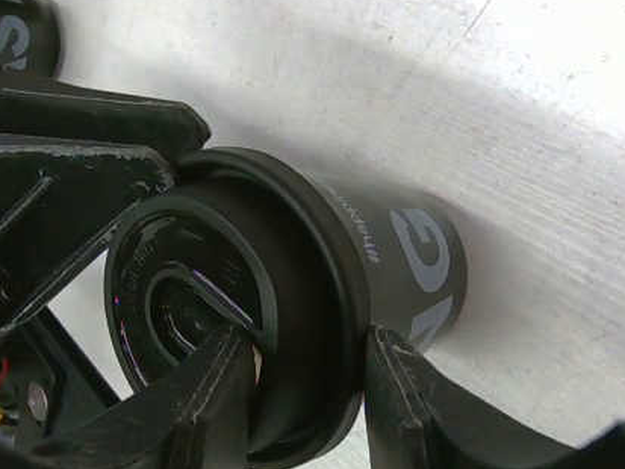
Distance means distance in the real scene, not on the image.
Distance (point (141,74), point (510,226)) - 23.0 cm
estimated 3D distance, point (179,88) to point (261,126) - 6.6 cm
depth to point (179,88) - 31.9 cm
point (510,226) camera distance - 20.6 cm
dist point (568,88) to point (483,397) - 11.2 cm
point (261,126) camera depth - 28.1 cm
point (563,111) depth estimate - 19.2 cm
